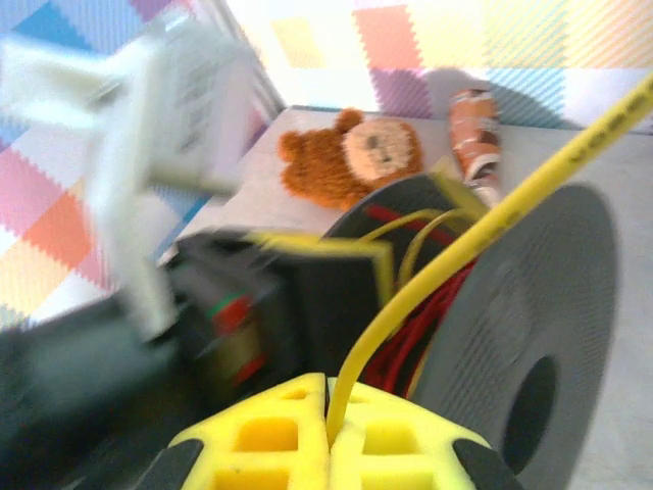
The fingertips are 11.8 in off the work surface.
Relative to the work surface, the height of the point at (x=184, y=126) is 13.7 in.
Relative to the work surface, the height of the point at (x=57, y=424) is 12.7 in.
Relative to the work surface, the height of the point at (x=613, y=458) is 0.0 in.
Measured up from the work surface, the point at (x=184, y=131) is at 13.7 in.
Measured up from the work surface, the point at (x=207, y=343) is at 12.5 in.
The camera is 15.3 in above the work surface.
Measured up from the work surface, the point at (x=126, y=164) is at 13.9 in.
